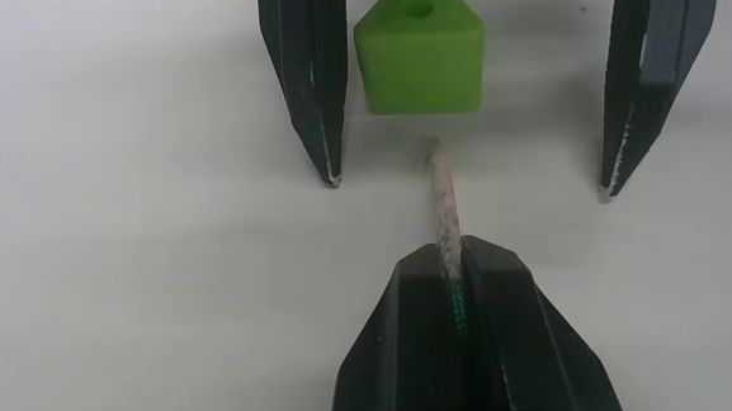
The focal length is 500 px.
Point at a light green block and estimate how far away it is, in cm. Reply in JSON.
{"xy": [421, 39], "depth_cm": 11.9}
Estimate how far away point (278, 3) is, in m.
0.108
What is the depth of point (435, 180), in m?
0.119
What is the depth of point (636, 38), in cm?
10.3
